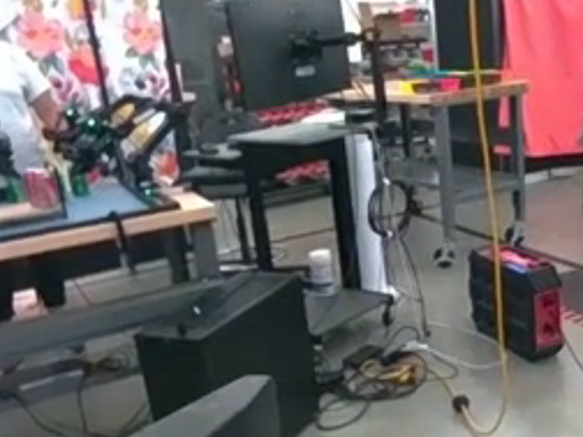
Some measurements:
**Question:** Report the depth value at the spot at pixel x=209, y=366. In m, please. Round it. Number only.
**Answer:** 2.3

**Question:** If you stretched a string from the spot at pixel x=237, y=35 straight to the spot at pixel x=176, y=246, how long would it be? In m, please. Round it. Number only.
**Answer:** 0.8

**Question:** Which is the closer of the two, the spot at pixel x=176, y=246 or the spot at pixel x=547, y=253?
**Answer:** spot at pixel x=176, y=246

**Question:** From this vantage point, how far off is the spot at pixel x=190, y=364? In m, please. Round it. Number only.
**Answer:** 2.3

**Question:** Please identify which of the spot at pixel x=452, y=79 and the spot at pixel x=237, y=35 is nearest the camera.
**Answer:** spot at pixel x=237, y=35

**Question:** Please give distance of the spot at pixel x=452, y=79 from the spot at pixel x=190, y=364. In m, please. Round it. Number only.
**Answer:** 2.8

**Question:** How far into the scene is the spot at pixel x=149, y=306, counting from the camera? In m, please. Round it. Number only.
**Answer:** 2.6

